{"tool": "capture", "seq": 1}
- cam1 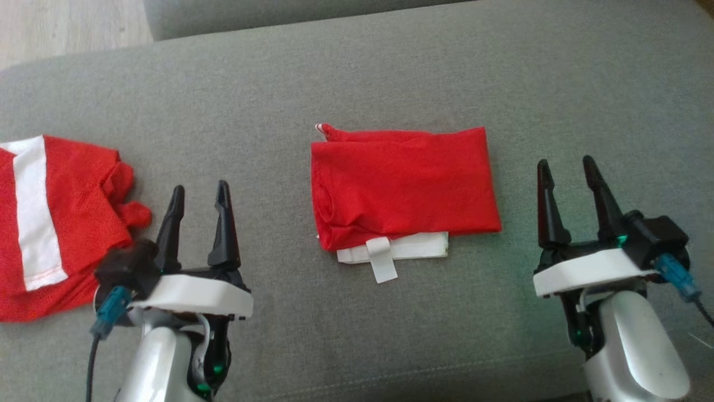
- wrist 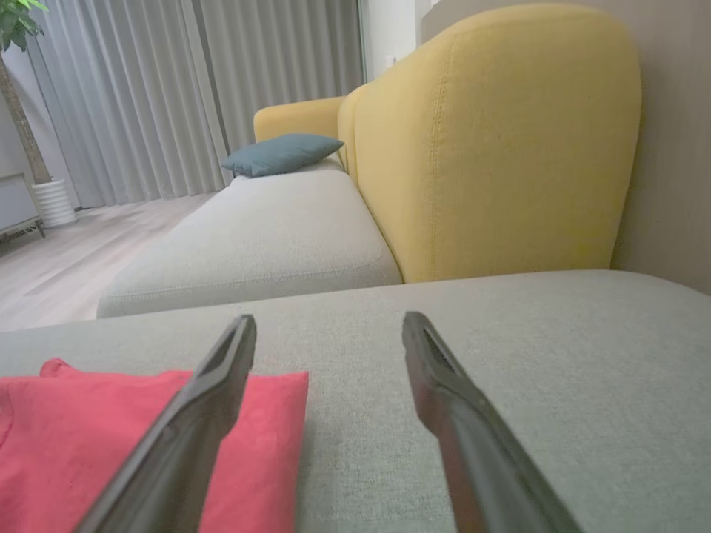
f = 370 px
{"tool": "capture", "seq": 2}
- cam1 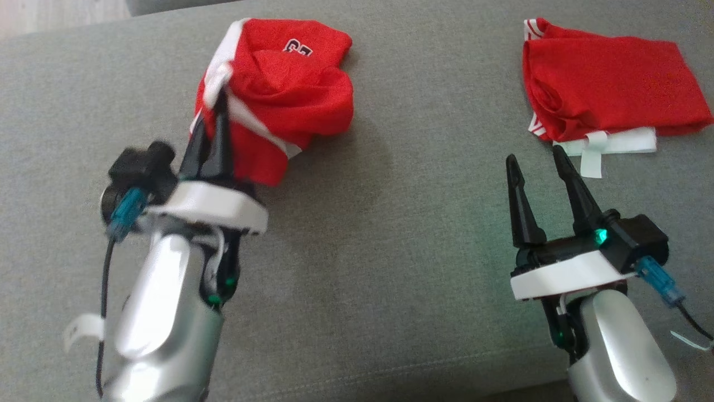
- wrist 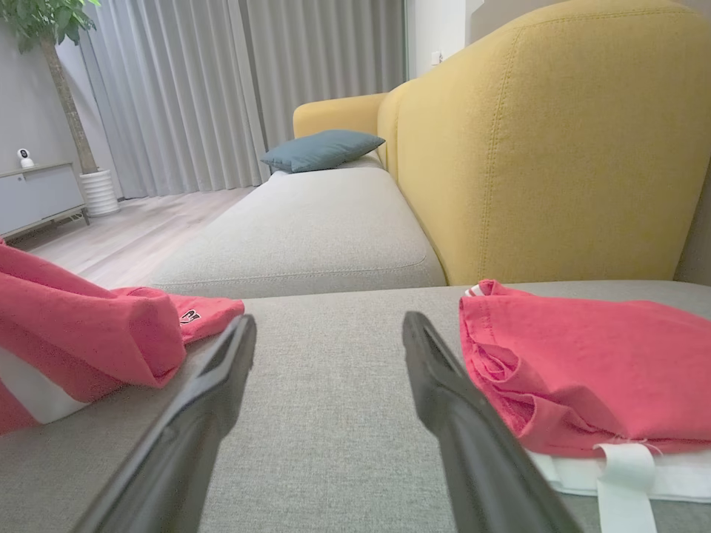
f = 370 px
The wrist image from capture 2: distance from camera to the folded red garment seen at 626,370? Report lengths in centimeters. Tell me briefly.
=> Depth: 23 cm.
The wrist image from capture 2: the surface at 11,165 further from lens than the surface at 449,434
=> Yes.
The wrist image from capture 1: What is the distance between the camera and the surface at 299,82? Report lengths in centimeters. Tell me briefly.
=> Looks like 347 cm.
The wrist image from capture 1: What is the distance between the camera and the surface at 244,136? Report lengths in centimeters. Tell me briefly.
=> That's 358 cm.
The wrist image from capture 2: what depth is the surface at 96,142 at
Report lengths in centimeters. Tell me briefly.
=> Approximately 335 cm.
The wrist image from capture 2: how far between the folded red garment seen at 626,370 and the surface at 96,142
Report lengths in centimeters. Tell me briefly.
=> 428 cm
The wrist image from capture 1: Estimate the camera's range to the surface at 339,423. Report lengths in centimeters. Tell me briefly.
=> Looks like 23 cm.
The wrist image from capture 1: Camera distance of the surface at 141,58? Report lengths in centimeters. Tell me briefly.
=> 321 cm, roughly.
